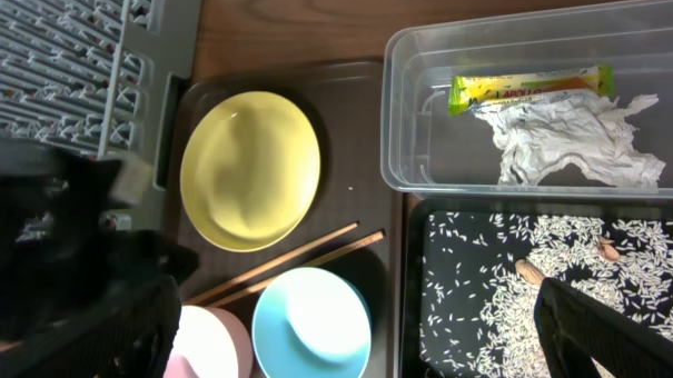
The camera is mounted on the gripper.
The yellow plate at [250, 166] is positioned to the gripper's left.
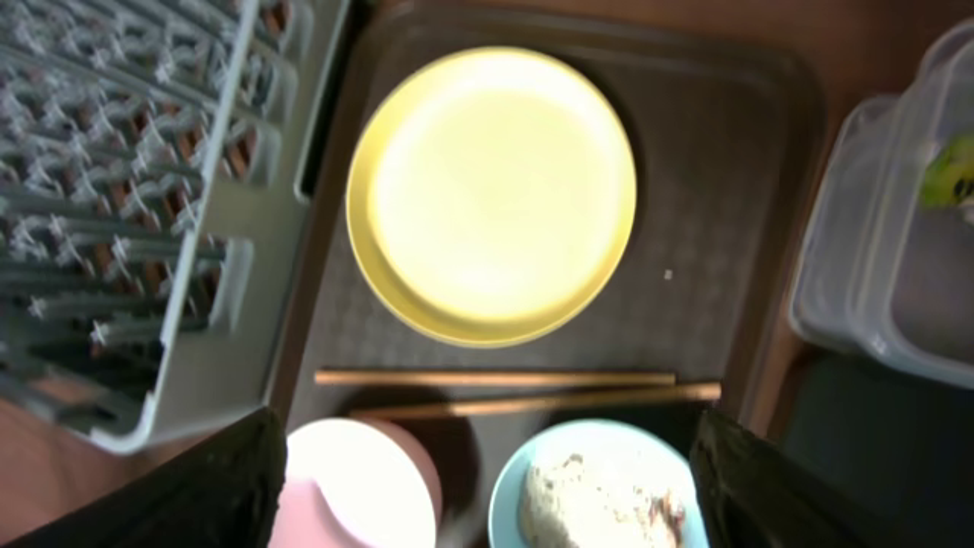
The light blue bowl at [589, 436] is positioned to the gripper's right.
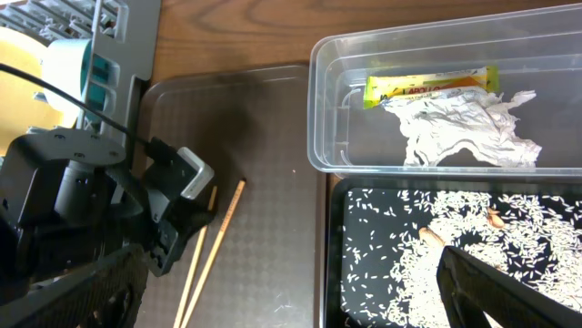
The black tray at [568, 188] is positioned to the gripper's right.
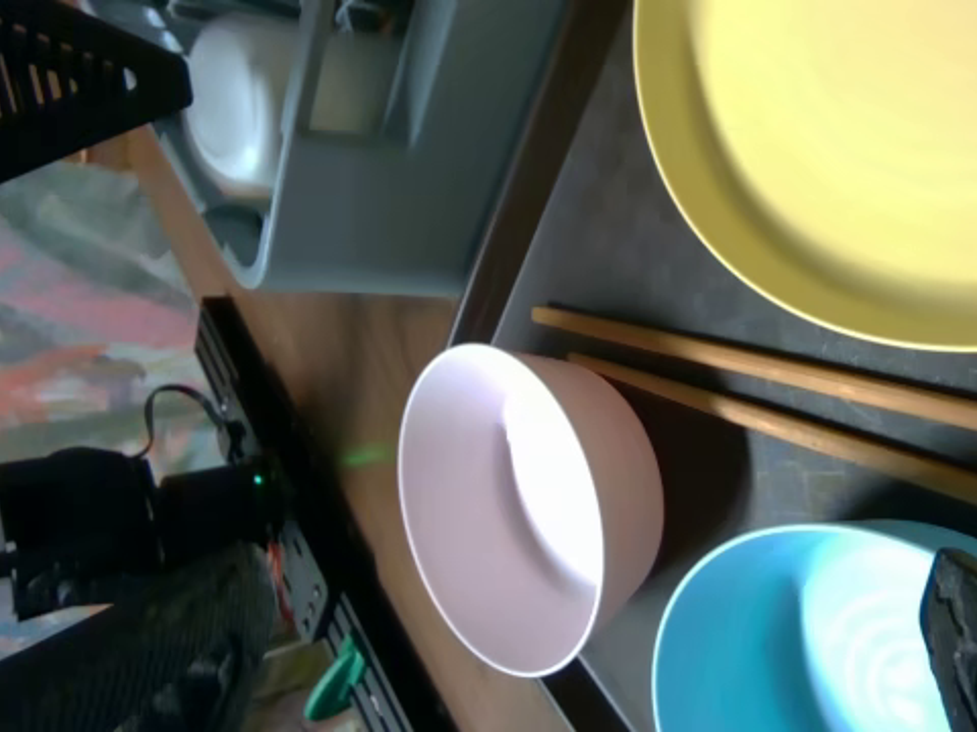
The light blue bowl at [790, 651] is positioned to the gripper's right.
